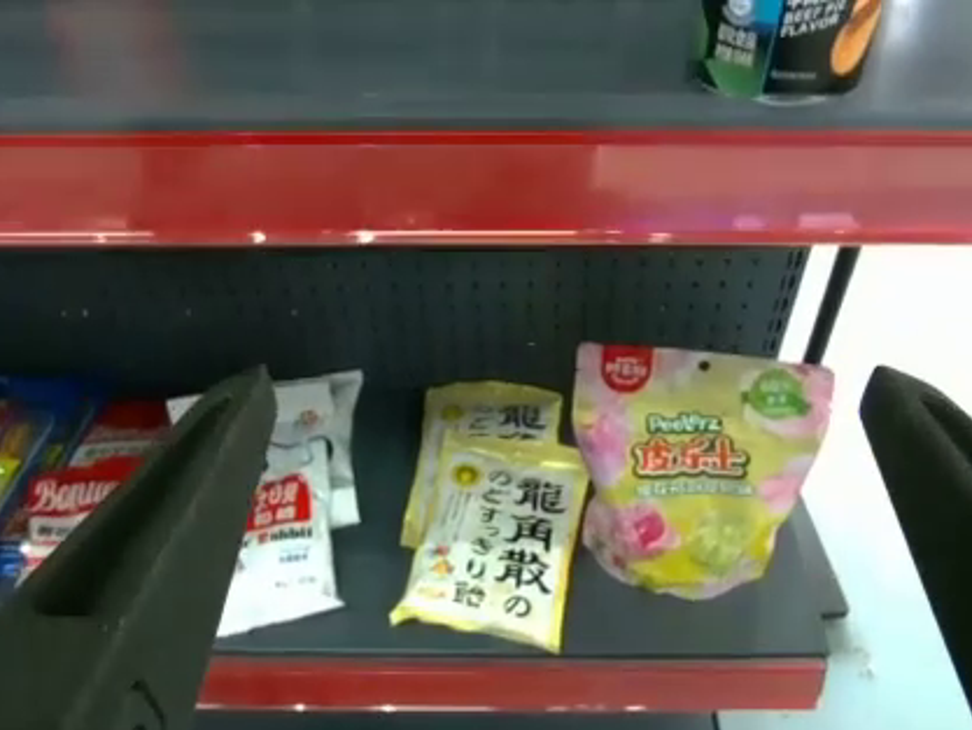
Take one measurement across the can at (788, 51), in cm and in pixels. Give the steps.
True size ≈ 5.7 cm
Endpoints: (698, 51), (868, 51)
Size in the image = 868 − 698 = 170 px
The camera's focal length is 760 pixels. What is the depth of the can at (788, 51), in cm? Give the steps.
Depth = focal length × true size ÷ size in the image = 760 × 5.7 ÷ 170 = 25.5 cm
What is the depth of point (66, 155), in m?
0.268
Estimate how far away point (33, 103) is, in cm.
27.9
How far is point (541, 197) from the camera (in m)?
0.271
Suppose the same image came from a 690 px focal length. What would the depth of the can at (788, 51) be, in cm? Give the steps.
Depth = focal length × true size ÷ size in the image = 690 × 5.7 ÷ 170 = 23.1 cm
